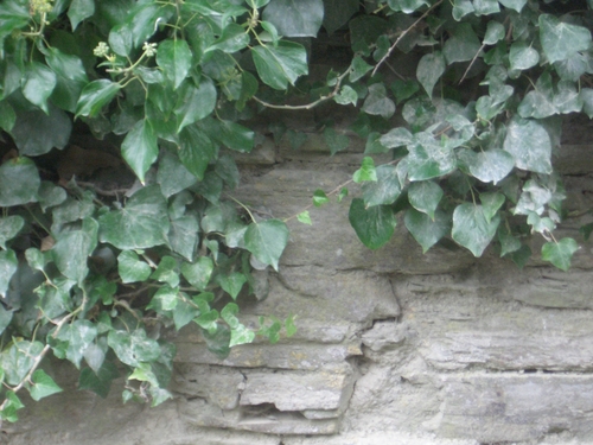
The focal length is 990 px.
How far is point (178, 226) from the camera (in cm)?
105.4
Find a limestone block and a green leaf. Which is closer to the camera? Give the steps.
Limestone block: at (271, 355), depth ≈ 115.8 cm
Green leaf: at (136, 221), depth ≈ 103.4 cm
Depths: 103.4 < 115.8
Closer to the camera: green leaf
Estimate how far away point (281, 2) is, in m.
1.004
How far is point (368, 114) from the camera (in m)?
1.104
